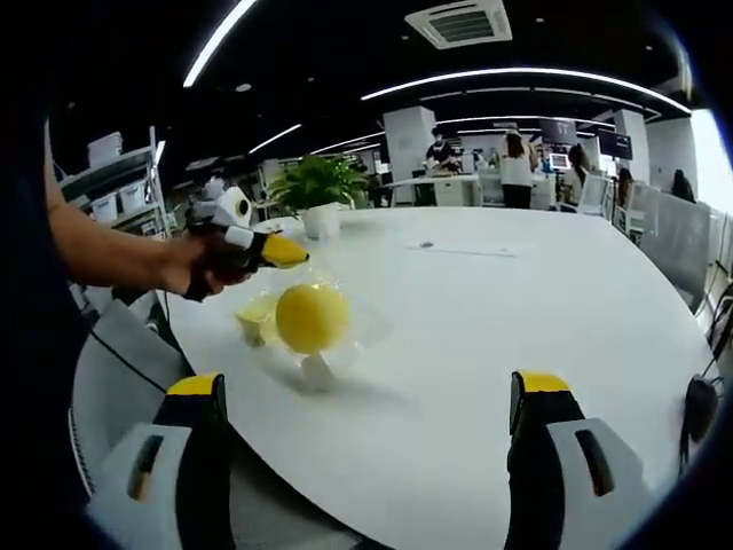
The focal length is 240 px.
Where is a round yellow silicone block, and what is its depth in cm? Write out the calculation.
Pixel: (312, 314)
Edge pixels: (312, 285), (312, 353)
Span in pixels = 353 - 285 = 68 px
True span ≈ 7.2 cm
Depth = focal length × true span / span in pixels = 240 × 7.2 / 68 = 25.4 cm
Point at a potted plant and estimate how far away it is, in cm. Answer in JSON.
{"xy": [309, 189], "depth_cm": 80.7}
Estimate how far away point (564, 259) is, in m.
0.422
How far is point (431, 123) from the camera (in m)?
4.919
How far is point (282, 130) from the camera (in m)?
4.628
